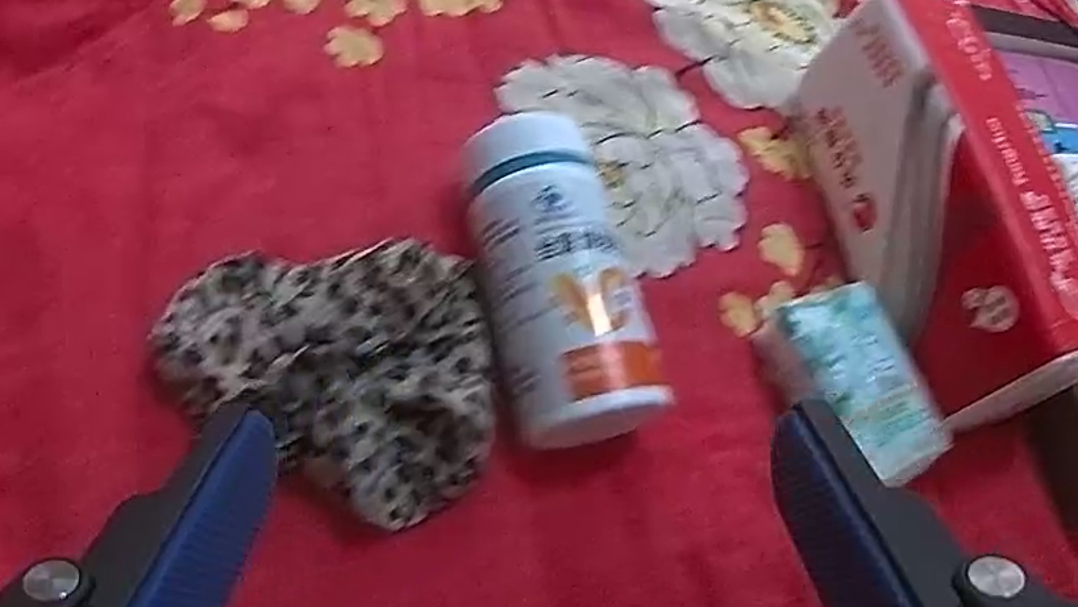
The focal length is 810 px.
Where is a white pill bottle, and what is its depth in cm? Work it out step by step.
Pixel: (557, 289)
Edge pixels: (480, 299), (627, 256)
Size in the image = √((627 - 480)² + (299 - 256)²) = 153 px
Actual size ≈ 5.0 cm
Depth = focal length × actual size / size in the image = 810 × 5.0 / 153 = 26.5 cm
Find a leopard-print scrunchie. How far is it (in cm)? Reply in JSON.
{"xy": [332, 365], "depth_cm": 23.0}
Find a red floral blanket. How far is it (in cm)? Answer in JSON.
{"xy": [41, 16], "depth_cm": 30.0}
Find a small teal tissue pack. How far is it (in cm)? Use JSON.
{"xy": [862, 379], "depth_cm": 27.1}
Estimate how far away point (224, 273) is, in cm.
25.1
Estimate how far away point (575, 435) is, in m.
0.246
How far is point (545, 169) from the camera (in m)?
0.271
